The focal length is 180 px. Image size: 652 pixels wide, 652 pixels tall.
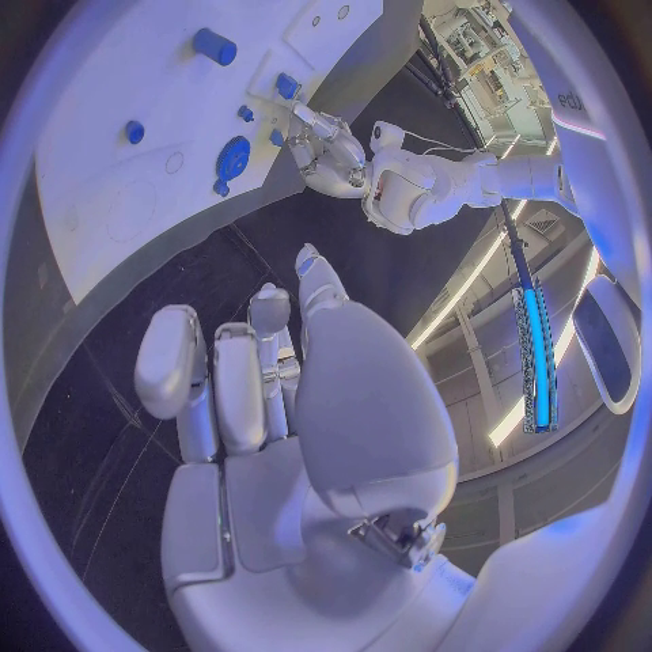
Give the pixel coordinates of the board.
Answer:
(135, 204)

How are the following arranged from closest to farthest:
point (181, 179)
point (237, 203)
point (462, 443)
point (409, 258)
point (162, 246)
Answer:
point (181, 179)
point (162, 246)
point (237, 203)
point (409, 258)
point (462, 443)

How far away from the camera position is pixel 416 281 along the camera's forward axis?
1176 millimetres

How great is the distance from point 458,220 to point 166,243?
5.228 feet

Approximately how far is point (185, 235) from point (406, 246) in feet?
4.000

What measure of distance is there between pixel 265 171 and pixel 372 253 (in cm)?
91.2

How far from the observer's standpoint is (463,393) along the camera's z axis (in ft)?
7.299

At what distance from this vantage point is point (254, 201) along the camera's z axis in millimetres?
408

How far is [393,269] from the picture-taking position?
3.781 feet

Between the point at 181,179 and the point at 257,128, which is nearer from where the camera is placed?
the point at 181,179

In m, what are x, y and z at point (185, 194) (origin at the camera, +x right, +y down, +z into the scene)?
(-0.180, -0.141, 0.183)

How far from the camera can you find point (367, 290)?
1.194 m

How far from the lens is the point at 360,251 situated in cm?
111.8

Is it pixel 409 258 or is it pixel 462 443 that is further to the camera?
pixel 462 443

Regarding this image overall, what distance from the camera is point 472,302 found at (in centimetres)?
270.7

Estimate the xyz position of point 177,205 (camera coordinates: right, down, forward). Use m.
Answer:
(-0.190, -0.129, 0.182)

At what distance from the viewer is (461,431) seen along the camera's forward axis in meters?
2.098

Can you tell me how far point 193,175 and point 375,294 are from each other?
1.164 metres
